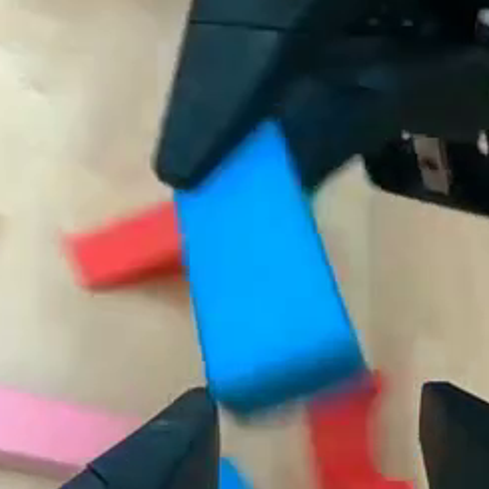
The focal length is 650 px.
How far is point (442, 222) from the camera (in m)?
0.41
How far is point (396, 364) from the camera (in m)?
0.33
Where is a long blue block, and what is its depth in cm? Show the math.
Position in the image: (258, 288)
Edges: (190, 296), (323, 248)
Apparent span = sqrt((323 - 190)**2 + (296 - 248)**2) = 141 px
True span ~ 2.3 cm
Depth = focal length * true span / apparent span = 650 * 2.3 / 141 = 10.6 cm
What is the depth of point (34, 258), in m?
0.28
